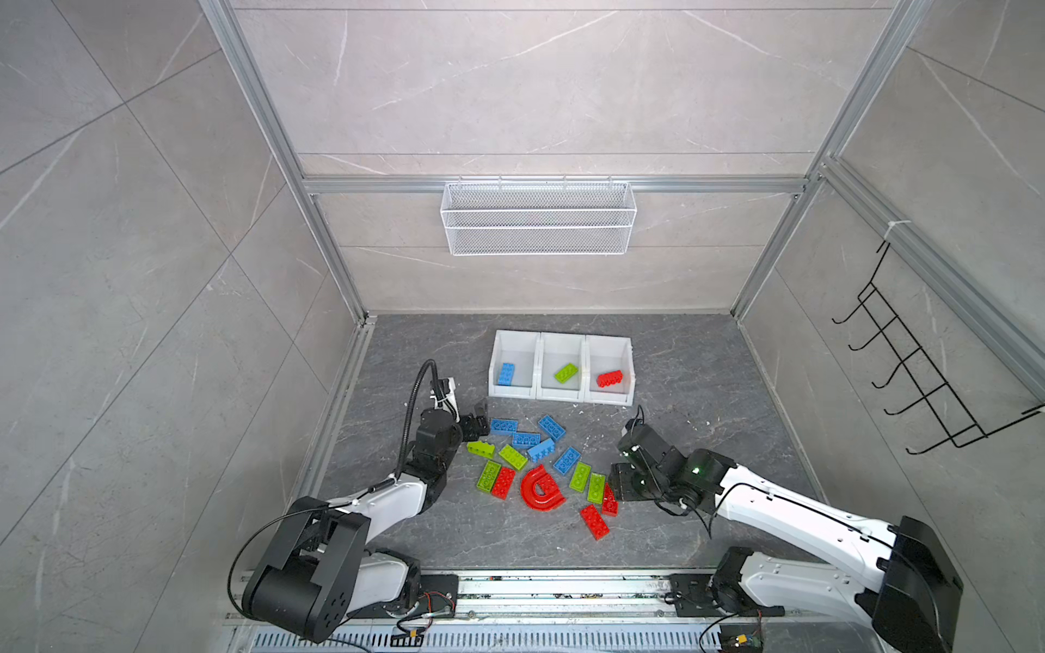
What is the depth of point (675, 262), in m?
1.130
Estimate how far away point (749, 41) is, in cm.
74.4
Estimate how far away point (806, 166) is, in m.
0.923
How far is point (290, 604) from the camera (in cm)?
41.3
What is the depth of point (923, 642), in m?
0.410
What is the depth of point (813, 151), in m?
0.899
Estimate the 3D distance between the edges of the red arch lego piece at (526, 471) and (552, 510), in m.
0.099
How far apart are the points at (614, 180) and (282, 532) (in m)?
0.891
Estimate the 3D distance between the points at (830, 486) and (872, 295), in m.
0.444
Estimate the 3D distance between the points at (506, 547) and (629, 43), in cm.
100.4
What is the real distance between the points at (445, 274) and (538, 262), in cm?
27.4
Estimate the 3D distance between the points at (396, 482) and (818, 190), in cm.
110.3
